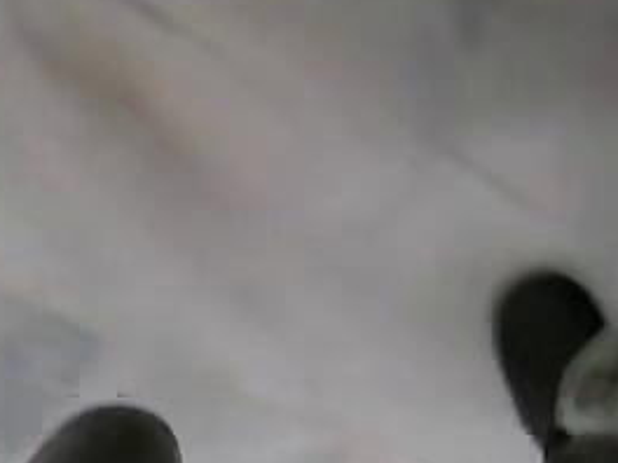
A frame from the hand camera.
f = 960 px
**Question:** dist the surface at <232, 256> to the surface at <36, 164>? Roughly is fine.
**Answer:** 0.15 meters.

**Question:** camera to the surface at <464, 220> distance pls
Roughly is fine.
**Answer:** 0.61 meters.

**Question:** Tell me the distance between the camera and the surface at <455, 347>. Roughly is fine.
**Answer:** 0.61 meters.

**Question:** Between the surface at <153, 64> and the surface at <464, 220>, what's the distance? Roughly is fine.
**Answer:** 0.23 meters.

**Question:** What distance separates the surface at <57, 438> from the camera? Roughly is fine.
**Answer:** 0.09 meters.

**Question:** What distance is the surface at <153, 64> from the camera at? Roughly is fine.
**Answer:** 0.63 meters.

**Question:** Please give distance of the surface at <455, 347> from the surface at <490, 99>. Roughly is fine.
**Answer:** 0.16 meters.

